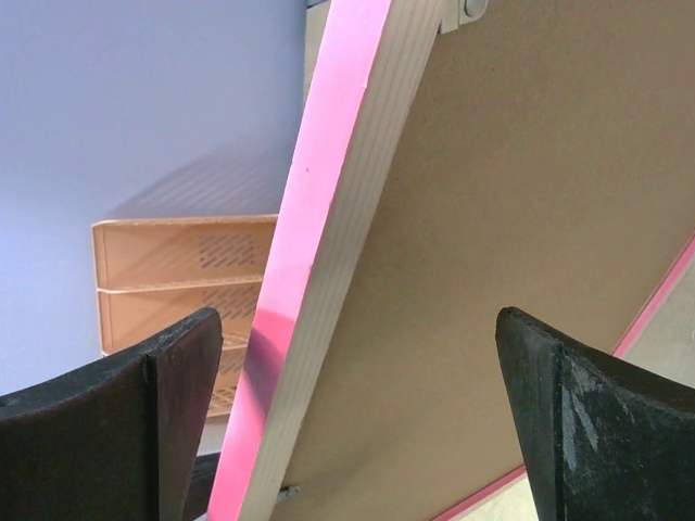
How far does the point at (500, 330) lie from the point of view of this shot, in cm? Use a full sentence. The estimated depth of the point at (500, 330) from the camera is 14.5 cm.
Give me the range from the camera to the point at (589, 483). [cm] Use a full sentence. The point at (589, 483) has a depth from the camera of 8.7 cm.
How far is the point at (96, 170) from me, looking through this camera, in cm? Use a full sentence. The range from the camera to the point at (96, 170) is 59.1 cm.
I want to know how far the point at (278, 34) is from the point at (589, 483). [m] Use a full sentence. In the real scene, the point at (278, 34) and the point at (589, 483) are separated by 0.741 m, point to point.
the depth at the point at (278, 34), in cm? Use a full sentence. The distance between the lens and the point at (278, 34) is 70.7 cm.
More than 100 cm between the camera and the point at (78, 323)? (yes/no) No
